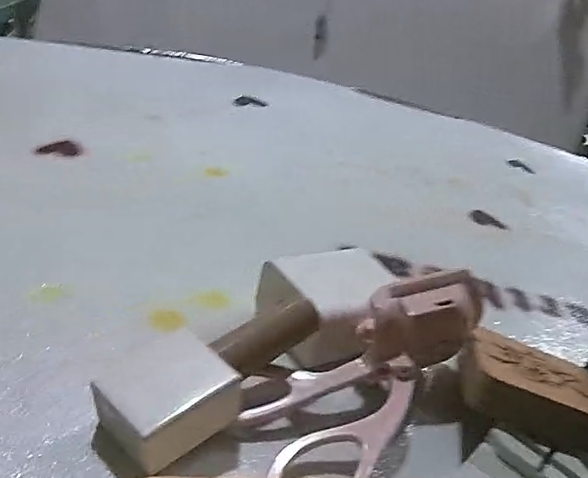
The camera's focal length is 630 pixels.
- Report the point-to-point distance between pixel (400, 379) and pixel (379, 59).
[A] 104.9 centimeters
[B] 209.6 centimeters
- A
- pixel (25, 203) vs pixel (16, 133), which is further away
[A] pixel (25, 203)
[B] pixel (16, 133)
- B
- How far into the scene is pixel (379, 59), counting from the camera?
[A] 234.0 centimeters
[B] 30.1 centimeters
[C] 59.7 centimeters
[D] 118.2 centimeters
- D
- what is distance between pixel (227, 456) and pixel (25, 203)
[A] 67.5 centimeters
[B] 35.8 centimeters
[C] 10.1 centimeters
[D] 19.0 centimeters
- D
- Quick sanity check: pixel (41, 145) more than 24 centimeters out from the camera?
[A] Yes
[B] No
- A
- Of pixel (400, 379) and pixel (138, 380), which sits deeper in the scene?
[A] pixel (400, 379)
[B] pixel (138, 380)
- A
